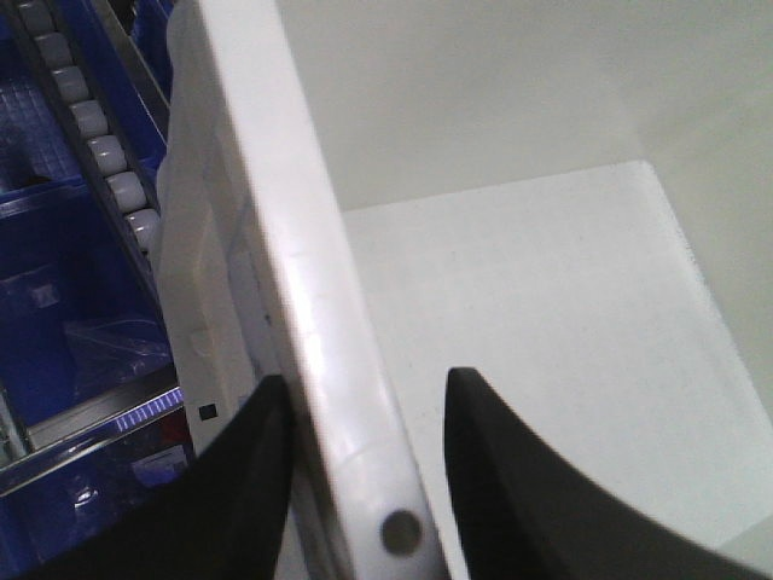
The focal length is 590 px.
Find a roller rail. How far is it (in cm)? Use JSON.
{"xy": [102, 146], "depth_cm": 48.8}
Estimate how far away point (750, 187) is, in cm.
38.8
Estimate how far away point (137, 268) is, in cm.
43.6
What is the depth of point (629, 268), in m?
0.415
